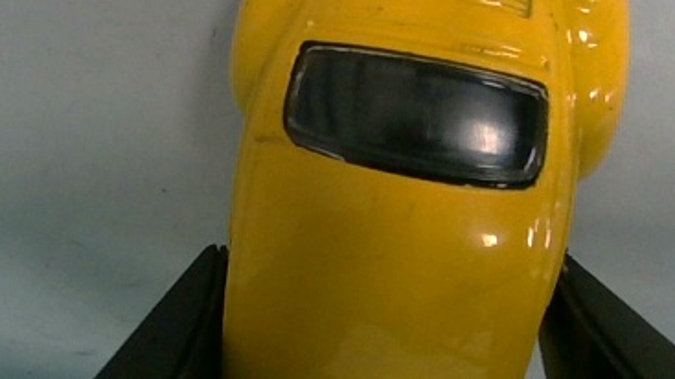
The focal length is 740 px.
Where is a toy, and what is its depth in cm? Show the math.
Pixel: (433, 37)
Edge pixels: (242, 143), (567, 232)
Size in the image = √((567 − 242)² + (232 − 143)²) = 337 px
Actual size ≈ 3.6 cm
Distance from the camera = focal length × actual size ÷ size in the image = 740 × 3.6 ÷ 337 = 7.9 cm
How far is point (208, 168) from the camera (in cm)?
12.3
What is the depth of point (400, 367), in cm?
7.8
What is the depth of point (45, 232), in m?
0.138
